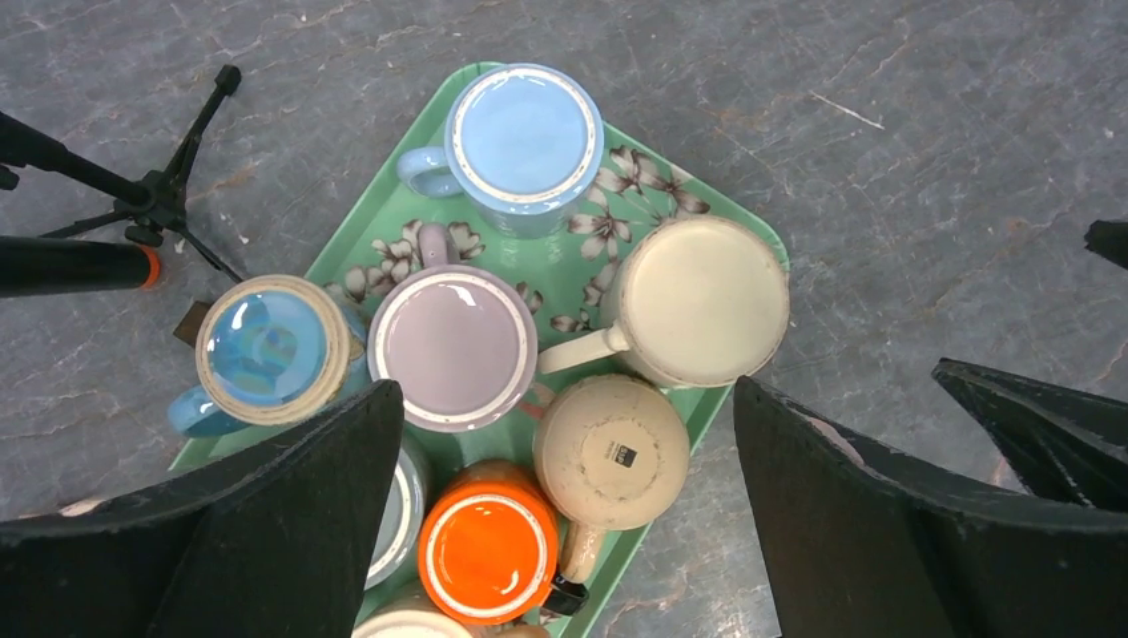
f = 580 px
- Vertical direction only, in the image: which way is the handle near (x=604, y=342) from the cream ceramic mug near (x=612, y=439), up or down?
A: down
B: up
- B: up
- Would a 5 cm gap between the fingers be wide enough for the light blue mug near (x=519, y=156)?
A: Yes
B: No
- B: No
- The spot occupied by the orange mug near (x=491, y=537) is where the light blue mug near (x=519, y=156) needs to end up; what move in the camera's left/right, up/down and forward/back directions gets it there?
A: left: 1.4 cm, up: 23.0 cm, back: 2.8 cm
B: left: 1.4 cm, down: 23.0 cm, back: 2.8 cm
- B: left: 1.4 cm, down: 23.0 cm, back: 2.8 cm
